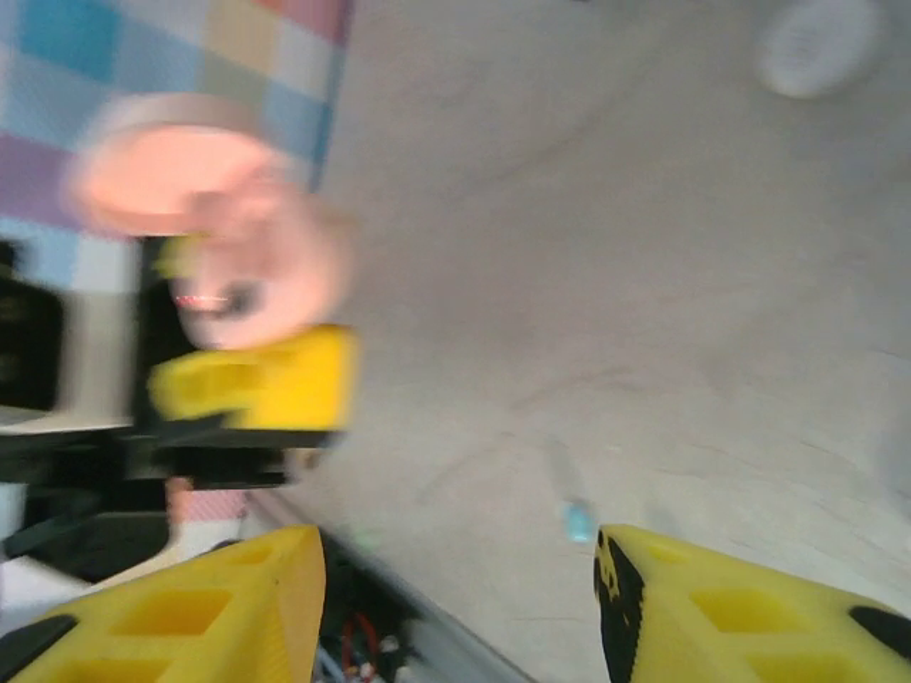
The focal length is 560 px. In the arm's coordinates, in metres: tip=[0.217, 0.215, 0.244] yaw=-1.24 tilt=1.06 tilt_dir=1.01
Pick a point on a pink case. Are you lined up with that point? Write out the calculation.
Pink case: at (214, 199)
Where the gripper would land if it went straight down: (867, 519)
Gap right in the picture ~ -0.068 m
Gap up in the picture ~ 0.088 m
Picture right, in the arm's axes = (cos(yaw), sin(yaw)) = (cos(-1.24), sin(-1.24)) = (0.325, -0.946)
Picture up, in the arm's axes = (-sin(yaw), cos(yaw)) = (0.946, 0.325)
Move = gap right * picture right + gap up * picture up = -0.068 * (0.325, -0.946) + 0.088 * (0.946, 0.325) = (0.061, 0.093) m
New position = tip + move = (0.217, 0.215) + (0.061, 0.093) = (0.278, 0.308) m
Distance to move = sqrt(0.061**2 + 0.093**2) = 0.111 m
Lined up (within 0.02 m)? 0.111 >= 0.02, so no
